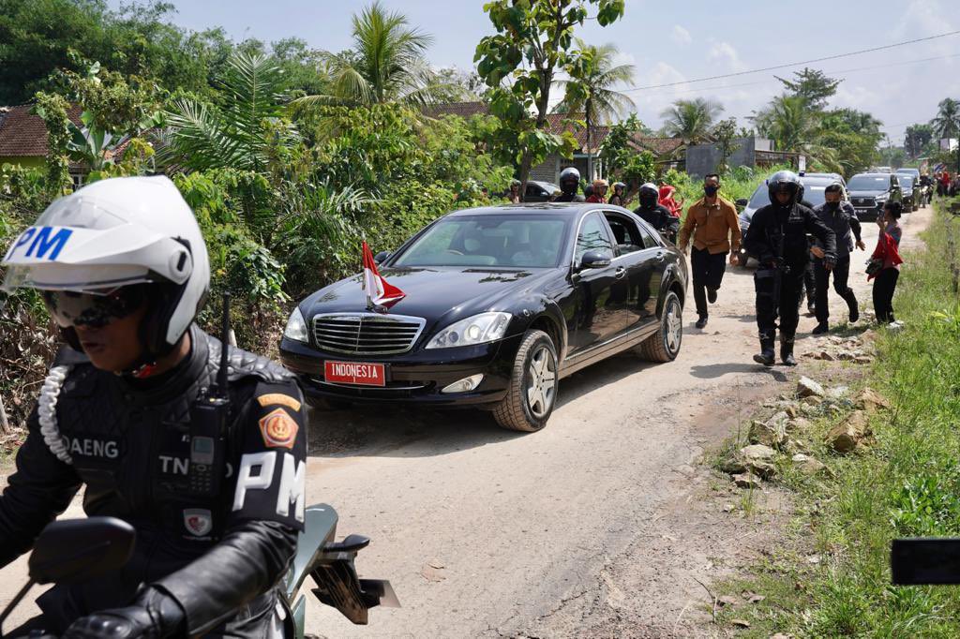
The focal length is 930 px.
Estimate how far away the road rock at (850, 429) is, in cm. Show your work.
Endpoints: (831, 449), (868, 418)
True size ~ 30.1 cm
Apparent size = sqrt((868 - 831)**2 + (449 - 418)**2) = 48 px
Distance = focal length * true size / apparent size = 930 * 30.1 / 48 = 583.2 cm
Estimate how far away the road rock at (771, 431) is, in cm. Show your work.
Endpoints: (747, 435), (787, 435)
True size ~ 25.1 cm
Apparent size = 787 - 747 = 40 px
Distance = focal length * true size / apparent size = 930 * 25.1 / 40 = 583.6 cm
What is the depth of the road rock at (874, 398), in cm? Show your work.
Endpoints: (855, 403), (889, 403)
True size ~ 24.4 cm
Apparent size = 889 - 855 = 34 px
Distance = focal length * true size / apparent size = 930 * 24.4 / 34 = 667.4 cm
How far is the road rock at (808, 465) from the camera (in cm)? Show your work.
Endpoints: (793, 455), (818, 471)
True size ~ 18.0 cm
Apparent size = sqrt((818 - 793)**2 + (471 - 455)**2) = 30 px
Distance = focal length * true size / apparent size = 930 * 18.0 / 30 = 558.0 cm
